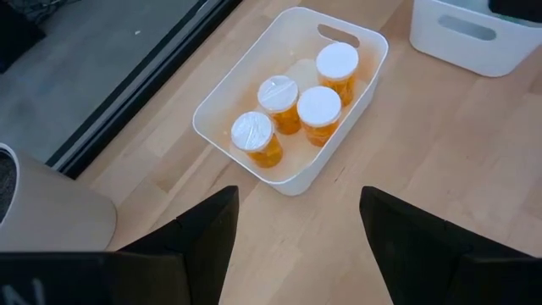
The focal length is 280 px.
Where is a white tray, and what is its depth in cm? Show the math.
Location: (286, 47)
Opposite edges: (241, 164), (344, 21)
Apparent size = sqrt((344 - 241)**2 + (164 - 21)**2) = 176 px
Real size ~ 21.1 cm
Distance from the camera = focal length * real size / apparent size = 280 * 21.1 / 176 = 33.6 cm
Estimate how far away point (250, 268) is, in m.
0.309
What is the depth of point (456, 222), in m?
0.280
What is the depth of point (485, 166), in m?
0.293
